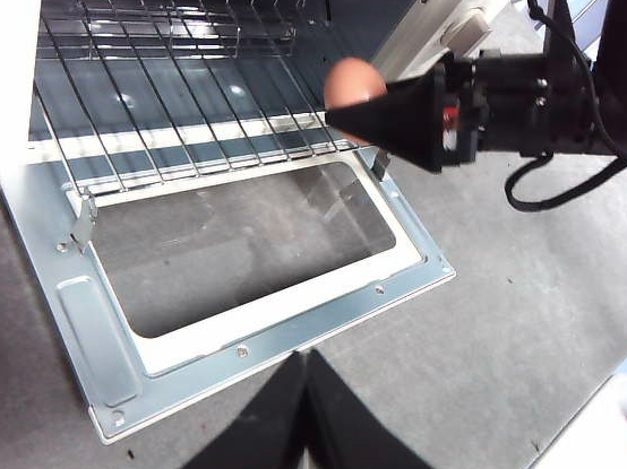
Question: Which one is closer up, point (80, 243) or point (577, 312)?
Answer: point (80, 243)

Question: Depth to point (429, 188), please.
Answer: 54.6cm

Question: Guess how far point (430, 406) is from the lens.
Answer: 39.7cm

